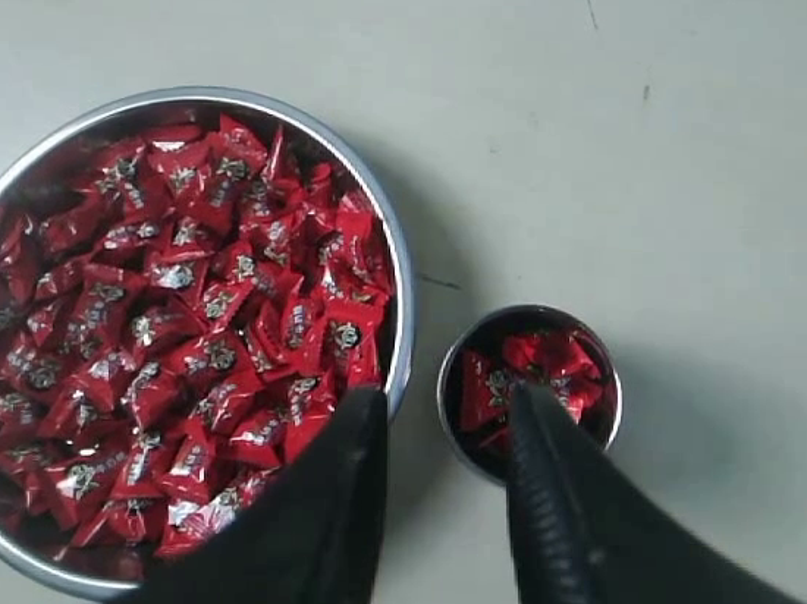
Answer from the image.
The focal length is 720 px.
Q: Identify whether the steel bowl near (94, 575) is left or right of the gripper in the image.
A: left
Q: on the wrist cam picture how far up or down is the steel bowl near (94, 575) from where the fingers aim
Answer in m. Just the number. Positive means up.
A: -0.163
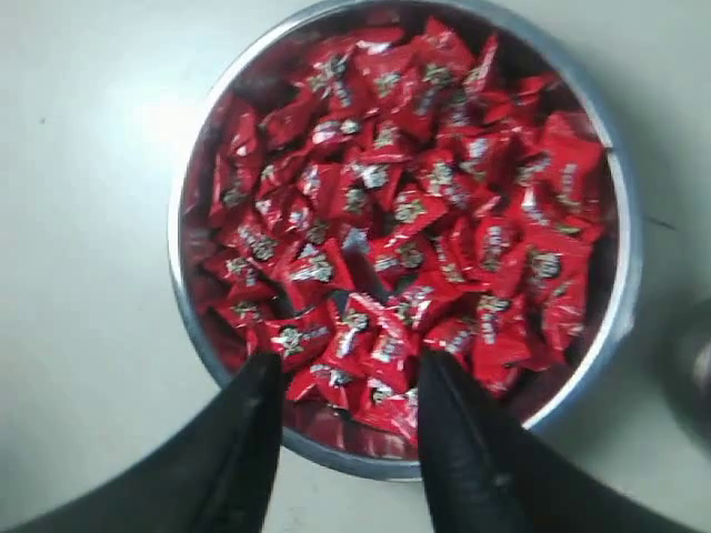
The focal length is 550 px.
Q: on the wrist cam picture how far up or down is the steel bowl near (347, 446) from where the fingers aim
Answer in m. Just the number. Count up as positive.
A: -0.112
